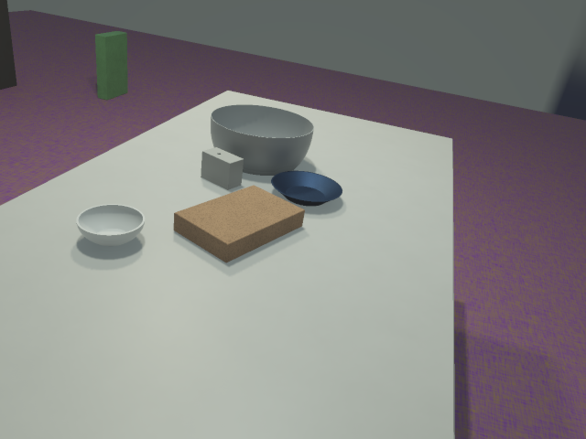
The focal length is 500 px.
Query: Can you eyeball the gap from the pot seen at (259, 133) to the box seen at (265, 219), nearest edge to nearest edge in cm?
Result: 10.3cm
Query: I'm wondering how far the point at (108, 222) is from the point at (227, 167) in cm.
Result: 25.4cm
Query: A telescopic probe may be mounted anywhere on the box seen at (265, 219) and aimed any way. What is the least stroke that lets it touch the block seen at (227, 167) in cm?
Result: 5.9cm
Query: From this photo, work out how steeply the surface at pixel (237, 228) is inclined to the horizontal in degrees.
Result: 0°
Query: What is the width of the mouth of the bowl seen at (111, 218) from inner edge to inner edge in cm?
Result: 9.0cm
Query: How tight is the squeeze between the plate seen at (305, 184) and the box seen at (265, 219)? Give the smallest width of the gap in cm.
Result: 3.2cm
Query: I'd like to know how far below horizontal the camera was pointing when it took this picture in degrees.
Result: 28°
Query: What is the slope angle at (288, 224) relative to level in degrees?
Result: 90°
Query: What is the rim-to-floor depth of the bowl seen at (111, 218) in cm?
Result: 3.1cm
